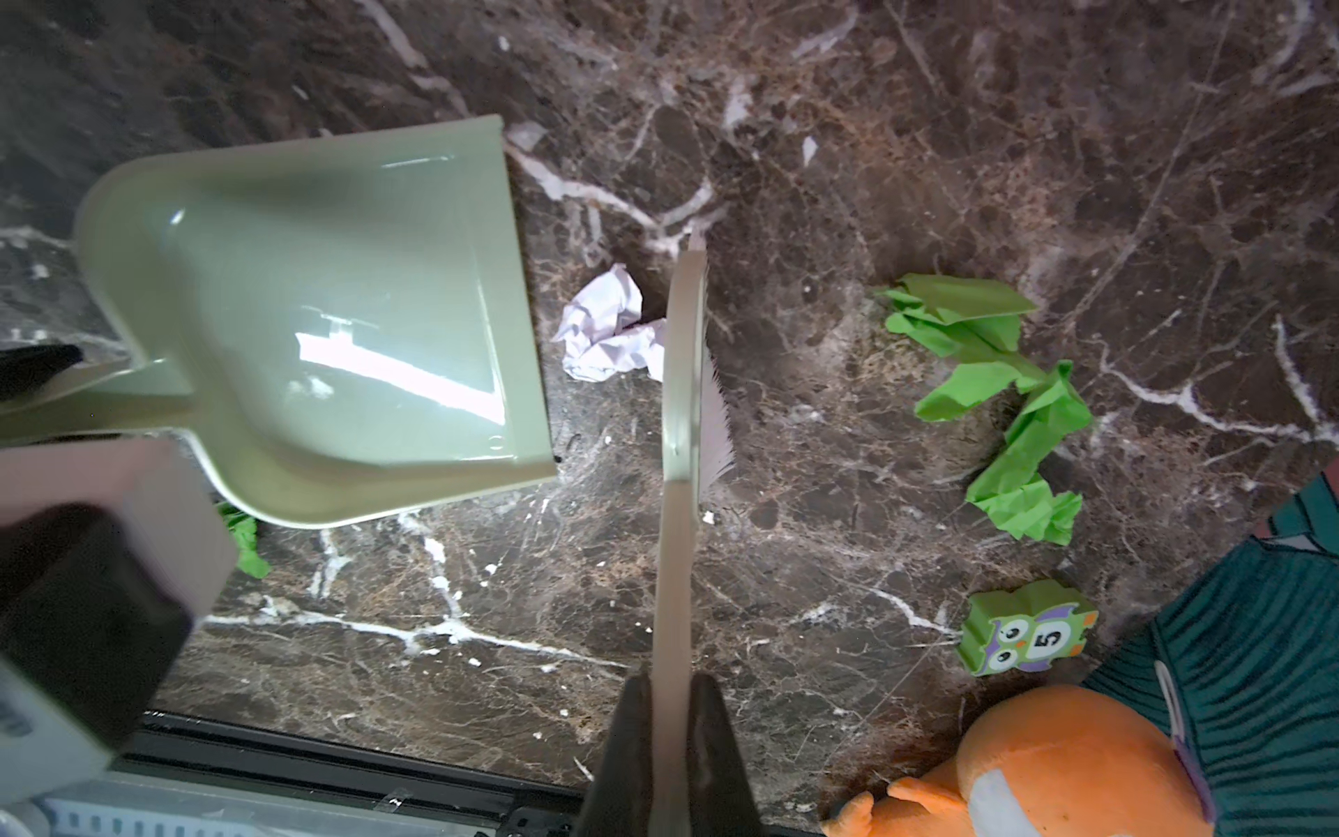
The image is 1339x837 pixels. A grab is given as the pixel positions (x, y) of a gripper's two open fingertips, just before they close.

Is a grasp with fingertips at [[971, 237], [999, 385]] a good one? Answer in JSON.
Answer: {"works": true}

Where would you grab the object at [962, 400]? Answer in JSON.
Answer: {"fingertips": [[886, 418], [990, 243]]}

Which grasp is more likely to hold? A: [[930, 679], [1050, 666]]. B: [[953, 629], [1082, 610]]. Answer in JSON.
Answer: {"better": "B", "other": "misses"}

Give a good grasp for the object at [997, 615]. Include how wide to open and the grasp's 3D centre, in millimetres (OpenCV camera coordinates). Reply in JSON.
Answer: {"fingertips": [[946, 655], [1085, 582]], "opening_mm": 90, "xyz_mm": [217, 107, 292]}

